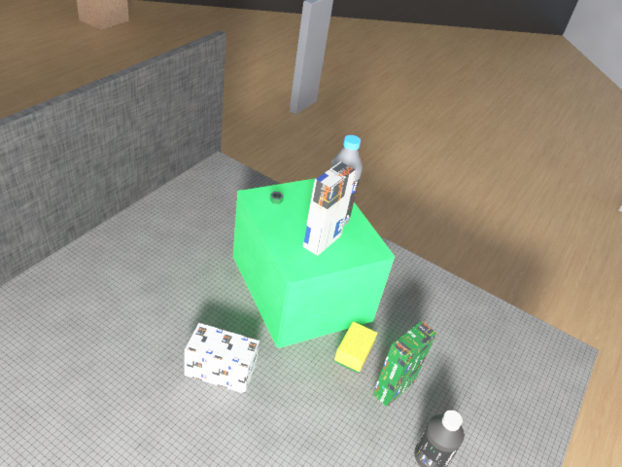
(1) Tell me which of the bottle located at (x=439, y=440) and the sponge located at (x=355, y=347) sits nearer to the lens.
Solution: The bottle
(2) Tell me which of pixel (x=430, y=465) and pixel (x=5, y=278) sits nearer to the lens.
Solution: Pixel (x=430, y=465)
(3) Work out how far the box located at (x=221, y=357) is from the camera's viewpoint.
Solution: 1.039 m
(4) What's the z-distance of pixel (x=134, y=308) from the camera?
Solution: 1.195 m
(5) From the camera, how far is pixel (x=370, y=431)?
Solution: 1.063 m
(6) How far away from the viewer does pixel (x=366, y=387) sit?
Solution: 1.132 m
